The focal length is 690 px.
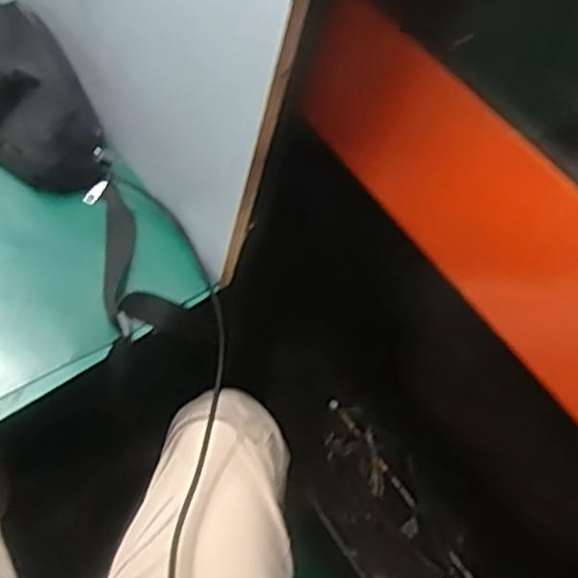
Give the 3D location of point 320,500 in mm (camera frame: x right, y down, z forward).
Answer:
(45, 350, 1231)

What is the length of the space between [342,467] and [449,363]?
25.1cm

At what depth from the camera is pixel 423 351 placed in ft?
4.063

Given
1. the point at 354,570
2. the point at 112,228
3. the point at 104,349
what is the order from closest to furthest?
the point at 104,349, the point at 112,228, the point at 354,570

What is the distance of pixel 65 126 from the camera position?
700mm

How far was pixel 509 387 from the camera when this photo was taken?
1.214m

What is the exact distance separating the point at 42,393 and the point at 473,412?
31.81 inches

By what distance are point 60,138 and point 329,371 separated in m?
0.701

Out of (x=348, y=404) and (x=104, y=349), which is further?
(x=348, y=404)

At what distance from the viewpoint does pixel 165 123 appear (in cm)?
68.1

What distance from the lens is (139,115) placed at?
71.8 cm

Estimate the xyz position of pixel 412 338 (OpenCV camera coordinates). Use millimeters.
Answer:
(201, 79, 1237)

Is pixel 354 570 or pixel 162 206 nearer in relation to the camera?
pixel 162 206

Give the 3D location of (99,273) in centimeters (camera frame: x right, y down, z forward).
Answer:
(-19.4, -1.6, 68.7)

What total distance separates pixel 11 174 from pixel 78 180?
78mm

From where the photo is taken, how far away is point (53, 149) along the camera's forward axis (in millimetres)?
700

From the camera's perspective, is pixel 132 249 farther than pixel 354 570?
No

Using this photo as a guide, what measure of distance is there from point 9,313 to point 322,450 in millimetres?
717

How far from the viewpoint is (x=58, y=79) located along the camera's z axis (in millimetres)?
687

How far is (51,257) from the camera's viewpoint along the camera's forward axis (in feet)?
2.290

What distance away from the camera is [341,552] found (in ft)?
3.957

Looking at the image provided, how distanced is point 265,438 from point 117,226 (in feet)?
0.892

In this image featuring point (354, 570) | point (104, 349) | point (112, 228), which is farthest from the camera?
point (354, 570)
